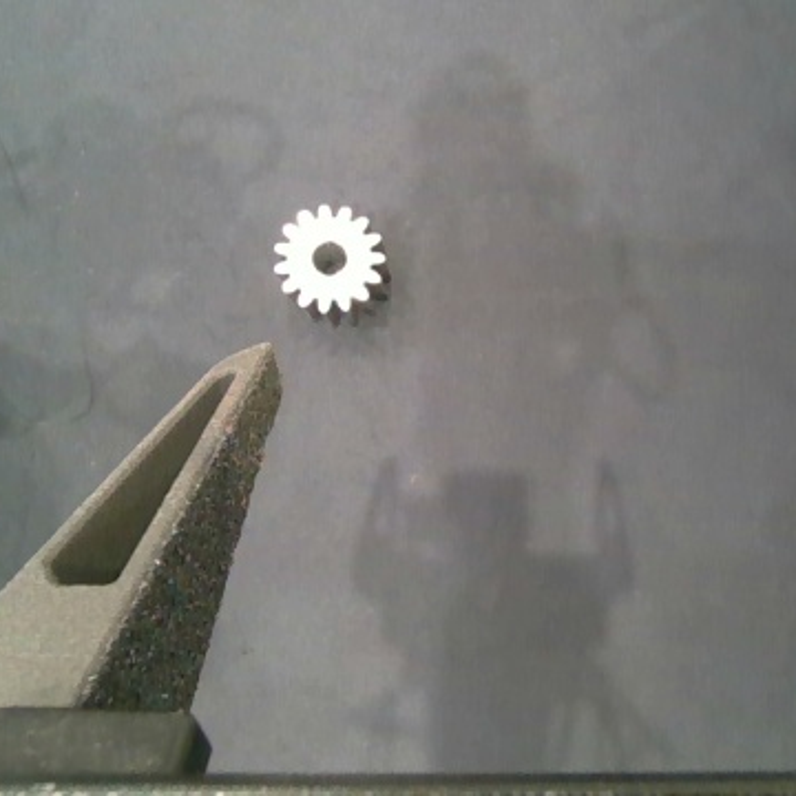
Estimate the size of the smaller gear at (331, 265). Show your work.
Actual size: about 4.9 cm
Edge pixels: (312, 214), (349, 313)
Size in pixels = sqrt((349 - 312)^2 + (313 - 214)^2) = 106 px
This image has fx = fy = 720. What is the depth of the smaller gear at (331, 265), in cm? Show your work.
Distance from the camera = focal length * actual size / size in pixels = 720 * 4.9 / 106 = 33.3 cm
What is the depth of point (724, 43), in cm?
38.1
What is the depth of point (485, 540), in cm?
35.2
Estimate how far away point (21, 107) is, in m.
0.35
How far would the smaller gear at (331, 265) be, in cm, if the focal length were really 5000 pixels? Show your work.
Distance from the camera = focal length * actual size / size in pixels = 5000 * 4.9 / 106 = 231.1 cm
